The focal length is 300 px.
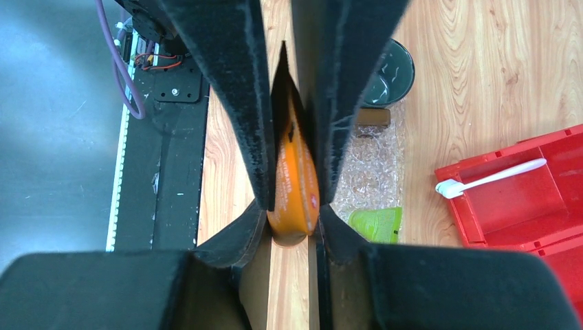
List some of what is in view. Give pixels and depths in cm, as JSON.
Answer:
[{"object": "red bin", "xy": [543, 206], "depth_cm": 41.9}, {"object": "white toothbrush", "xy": [491, 177], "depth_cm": 39.0}, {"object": "lime green tube", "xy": [377, 223], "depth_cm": 29.8}]

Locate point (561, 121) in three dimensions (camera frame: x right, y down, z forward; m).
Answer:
(0.408, -0.063, 0.437)

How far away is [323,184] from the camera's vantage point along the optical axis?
8.3 centimetres

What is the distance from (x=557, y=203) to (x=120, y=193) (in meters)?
0.63

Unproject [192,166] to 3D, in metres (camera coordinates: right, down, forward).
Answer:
(-0.143, 0.004, 0.438)

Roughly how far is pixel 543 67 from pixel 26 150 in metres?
0.80

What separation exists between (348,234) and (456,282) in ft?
0.20

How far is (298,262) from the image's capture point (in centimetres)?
41.9

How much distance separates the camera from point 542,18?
0.46 m

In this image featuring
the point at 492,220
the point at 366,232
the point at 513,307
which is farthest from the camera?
the point at 492,220

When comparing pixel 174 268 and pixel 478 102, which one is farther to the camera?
pixel 478 102

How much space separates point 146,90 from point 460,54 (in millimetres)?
487

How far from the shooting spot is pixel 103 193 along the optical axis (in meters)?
0.43

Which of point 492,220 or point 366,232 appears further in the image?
point 492,220

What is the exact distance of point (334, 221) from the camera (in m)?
0.10

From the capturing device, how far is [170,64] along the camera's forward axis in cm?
44.7

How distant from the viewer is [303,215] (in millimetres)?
78

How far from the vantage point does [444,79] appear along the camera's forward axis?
17.68 inches
